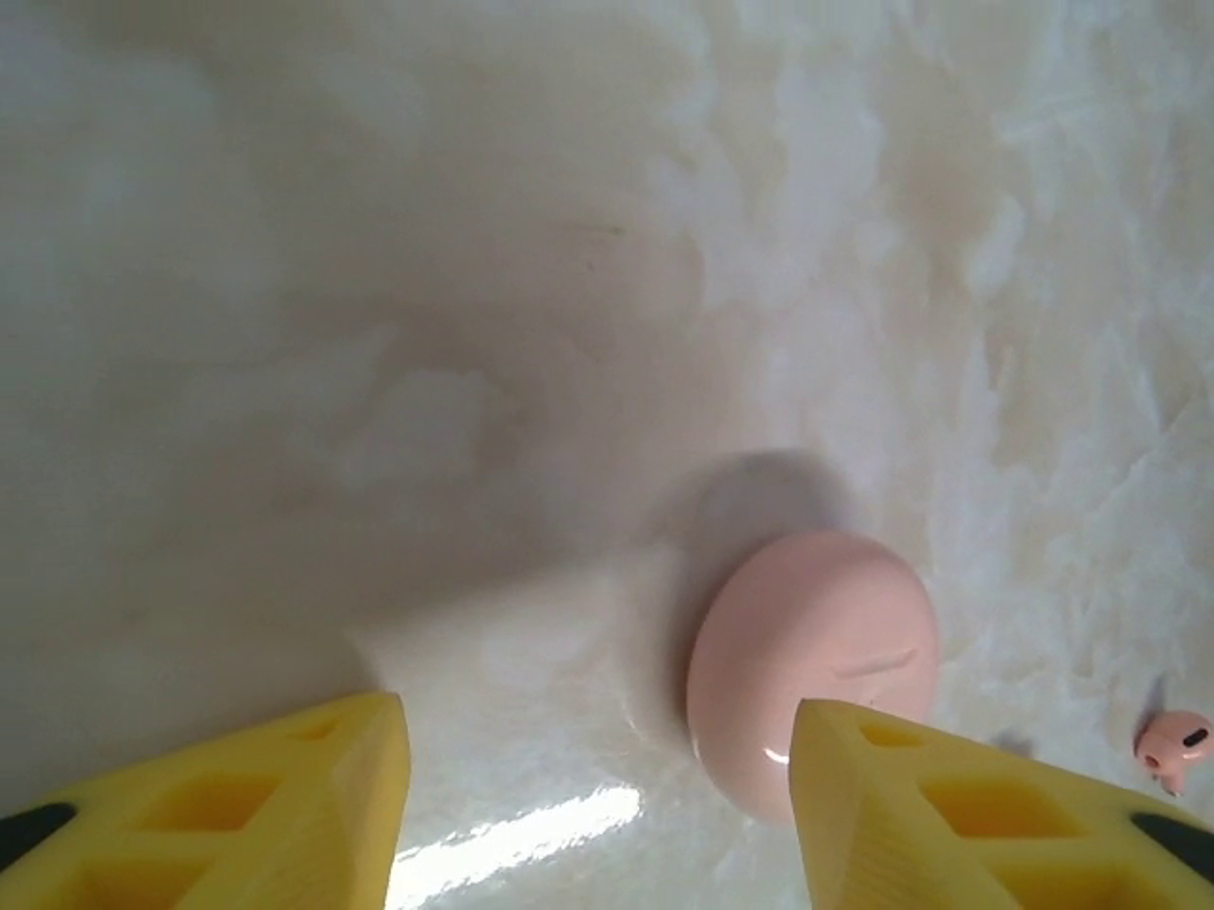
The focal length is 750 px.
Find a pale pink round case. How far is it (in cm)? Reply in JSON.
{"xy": [816, 664], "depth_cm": 11.2}
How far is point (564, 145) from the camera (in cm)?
10.2
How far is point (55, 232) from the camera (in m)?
0.073
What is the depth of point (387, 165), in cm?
8.9
